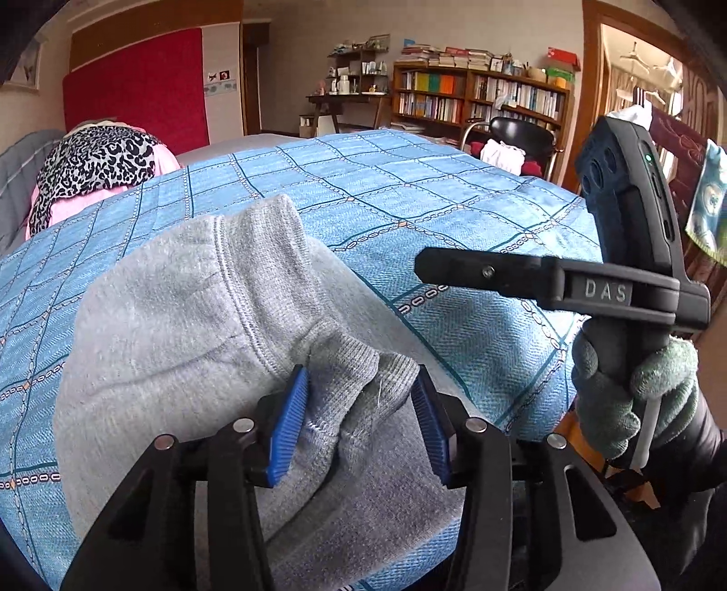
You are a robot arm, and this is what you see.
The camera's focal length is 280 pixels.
The depth of pixel column 267, row 482 is 6.1 cm.
Pixel column 557, row 214 is at a depth of 39.3 cm.
Of pixel column 360, row 95 and pixel column 298, row 386, the one in front from the camera's view is pixel column 298, row 386.
The camera is separated from pixel column 473, row 168 by 59.1 cm.
From the lens, pixel column 511, row 240 is about 31.0 cm away.
Pixel column 234, row 78 has a depth from the camera of 253.8 cm.
The segment joining pixel column 267, row 482 and pixel column 557, row 214 has a length of 54.2 cm.
